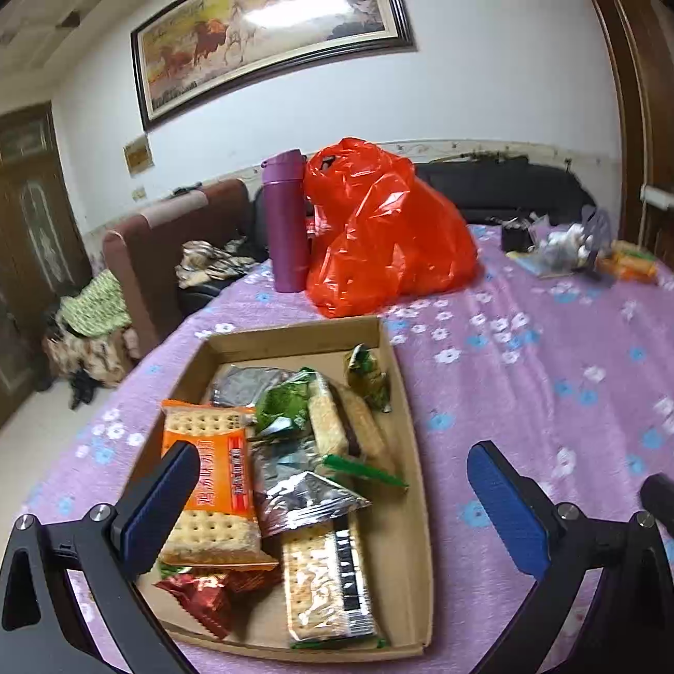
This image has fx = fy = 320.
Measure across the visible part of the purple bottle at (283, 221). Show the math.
Physical size ≈ 5.9 cm
Edge pixels: (266, 222), (305, 220)
Size in the image = √((305 − 266)² + (222 − 220)²) = 39 px
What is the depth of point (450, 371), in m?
0.298
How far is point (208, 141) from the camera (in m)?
1.664
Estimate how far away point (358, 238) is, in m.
0.378
